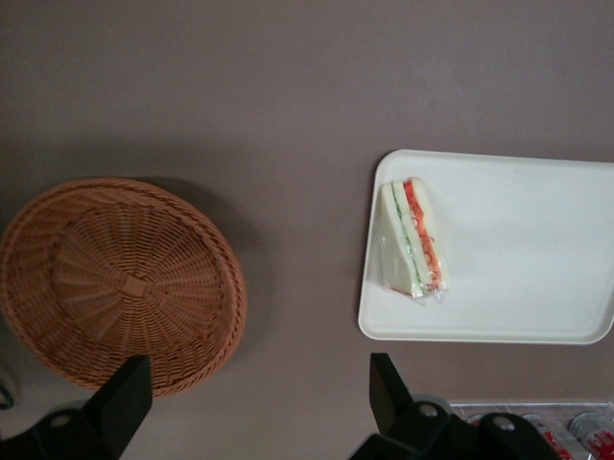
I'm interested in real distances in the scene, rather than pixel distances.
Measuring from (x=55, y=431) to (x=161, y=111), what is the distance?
40.3cm

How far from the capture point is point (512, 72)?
1.432 ft

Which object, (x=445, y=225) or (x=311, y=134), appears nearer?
(x=311, y=134)

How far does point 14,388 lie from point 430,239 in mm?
619

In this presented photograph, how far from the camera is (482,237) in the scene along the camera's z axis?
498 mm

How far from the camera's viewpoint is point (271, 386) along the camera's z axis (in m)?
0.56

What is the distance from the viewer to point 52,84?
0.42 metres

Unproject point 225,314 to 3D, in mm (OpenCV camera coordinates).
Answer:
(-105, 109, 483)

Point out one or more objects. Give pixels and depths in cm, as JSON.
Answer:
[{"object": "tray", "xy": [520, 247], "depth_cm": 50.5}]

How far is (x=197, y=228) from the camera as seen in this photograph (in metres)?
0.42

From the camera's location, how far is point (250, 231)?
1.588 ft

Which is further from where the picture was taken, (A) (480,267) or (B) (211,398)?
(B) (211,398)

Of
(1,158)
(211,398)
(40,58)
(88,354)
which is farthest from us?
(211,398)

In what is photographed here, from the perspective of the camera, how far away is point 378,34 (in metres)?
0.42

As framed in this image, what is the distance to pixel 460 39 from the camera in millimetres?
424

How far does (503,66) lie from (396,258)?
0.26m

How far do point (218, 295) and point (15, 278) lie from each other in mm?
235

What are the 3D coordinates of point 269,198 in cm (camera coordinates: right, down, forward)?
(-4.7, -3.9, 47.2)
